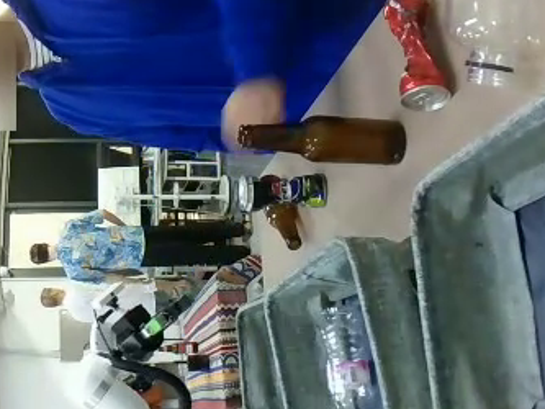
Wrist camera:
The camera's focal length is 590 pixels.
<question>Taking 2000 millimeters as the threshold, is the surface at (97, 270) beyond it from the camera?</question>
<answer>Yes.</answer>
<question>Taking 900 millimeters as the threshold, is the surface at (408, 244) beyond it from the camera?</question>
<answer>No.</answer>
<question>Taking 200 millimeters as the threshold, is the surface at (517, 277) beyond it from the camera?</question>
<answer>Yes.</answer>
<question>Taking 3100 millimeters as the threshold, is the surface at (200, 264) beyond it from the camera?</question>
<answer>Yes.</answer>
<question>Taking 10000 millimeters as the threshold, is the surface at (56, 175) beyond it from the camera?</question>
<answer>No.</answer>
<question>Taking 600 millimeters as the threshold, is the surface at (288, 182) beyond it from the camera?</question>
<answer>Yes.</answer>
